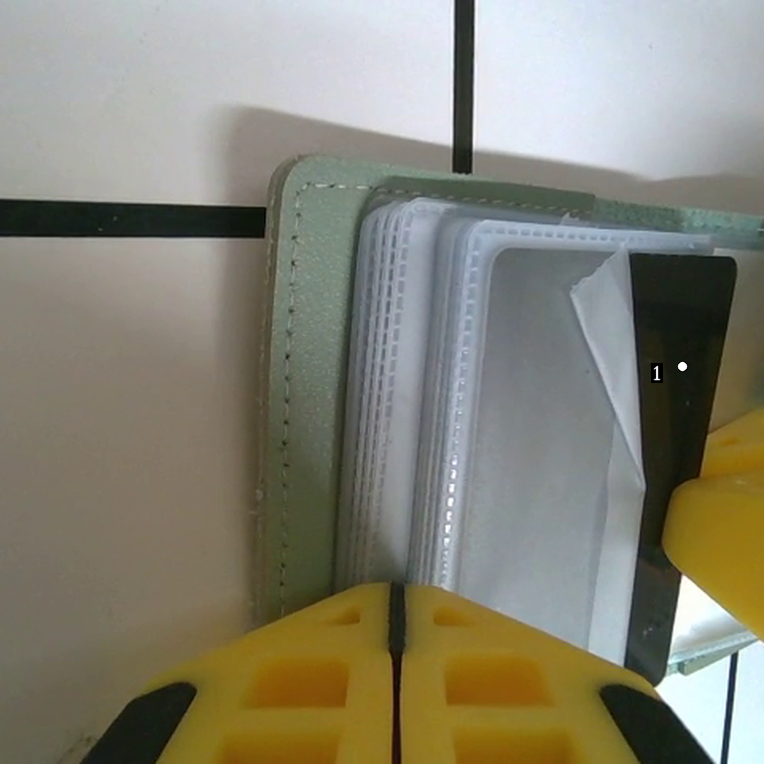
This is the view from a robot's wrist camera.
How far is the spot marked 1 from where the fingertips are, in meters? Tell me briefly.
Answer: About 0.061 metres from the spot marked 1.
